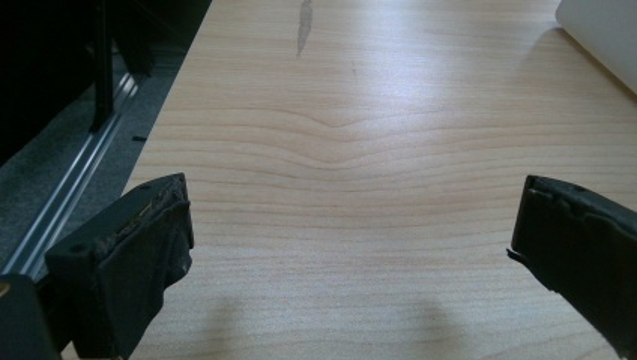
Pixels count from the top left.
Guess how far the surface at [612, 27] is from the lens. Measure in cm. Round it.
20 cm
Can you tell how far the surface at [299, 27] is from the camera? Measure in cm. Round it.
23 cm
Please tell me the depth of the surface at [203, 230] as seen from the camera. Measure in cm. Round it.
12 cm
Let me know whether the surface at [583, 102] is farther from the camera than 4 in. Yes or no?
yes
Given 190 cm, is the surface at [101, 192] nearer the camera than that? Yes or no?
yes
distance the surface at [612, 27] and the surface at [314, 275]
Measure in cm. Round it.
24 cm
